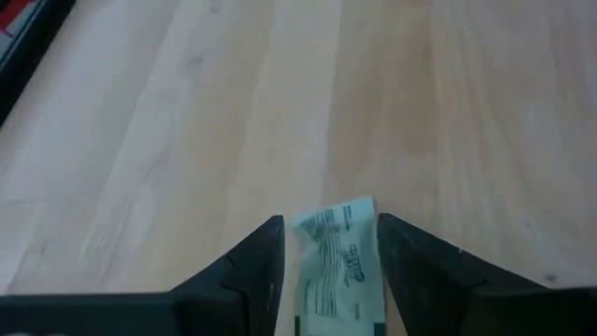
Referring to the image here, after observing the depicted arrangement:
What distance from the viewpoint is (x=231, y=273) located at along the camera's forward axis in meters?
0.065

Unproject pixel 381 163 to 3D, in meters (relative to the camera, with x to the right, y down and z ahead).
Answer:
(0.034, -0.003, 0.128)

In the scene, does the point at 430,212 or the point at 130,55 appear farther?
the point at 130,55

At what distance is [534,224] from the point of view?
0.101 metres

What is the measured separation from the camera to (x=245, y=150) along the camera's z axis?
156 mm

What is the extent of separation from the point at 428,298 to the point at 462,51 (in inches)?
4.53

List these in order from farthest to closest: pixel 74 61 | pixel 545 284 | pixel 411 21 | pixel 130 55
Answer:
pixel 74 61, pixel 130 55, pixel 411 21, pixel 545 284

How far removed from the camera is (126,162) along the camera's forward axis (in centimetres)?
18.5

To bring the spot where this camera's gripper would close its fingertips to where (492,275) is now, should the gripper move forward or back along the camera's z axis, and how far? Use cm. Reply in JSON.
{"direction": "back", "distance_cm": 4.7}

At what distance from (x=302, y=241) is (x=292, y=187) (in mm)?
26

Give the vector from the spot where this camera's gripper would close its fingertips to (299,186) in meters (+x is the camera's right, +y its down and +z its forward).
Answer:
(-0.011, -0.012, 0.028)

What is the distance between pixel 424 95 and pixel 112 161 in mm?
186

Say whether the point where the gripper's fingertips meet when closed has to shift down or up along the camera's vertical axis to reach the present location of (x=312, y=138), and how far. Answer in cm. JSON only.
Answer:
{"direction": "up", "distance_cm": 3.5}

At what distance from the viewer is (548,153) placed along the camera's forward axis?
108 millimetres

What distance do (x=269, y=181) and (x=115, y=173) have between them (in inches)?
4.23

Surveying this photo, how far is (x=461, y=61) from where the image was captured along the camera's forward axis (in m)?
0.135

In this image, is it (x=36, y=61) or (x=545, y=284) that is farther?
(x=36, y=61)

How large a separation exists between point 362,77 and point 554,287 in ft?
0.367

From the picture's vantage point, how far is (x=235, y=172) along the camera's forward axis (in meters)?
0.153

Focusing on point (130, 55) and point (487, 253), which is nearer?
point (487, 253)

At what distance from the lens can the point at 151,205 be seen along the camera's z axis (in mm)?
163

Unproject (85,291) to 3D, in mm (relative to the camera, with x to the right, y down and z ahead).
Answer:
(-112, 62, 155)

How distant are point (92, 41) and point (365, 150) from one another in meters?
0.275

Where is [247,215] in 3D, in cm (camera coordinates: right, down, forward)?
(-2.5, 2.0, 14.0)

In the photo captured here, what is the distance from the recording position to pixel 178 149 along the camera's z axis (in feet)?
0.571

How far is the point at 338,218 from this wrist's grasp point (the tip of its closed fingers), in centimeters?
1.3

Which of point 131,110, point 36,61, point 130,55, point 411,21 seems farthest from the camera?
point 36,61
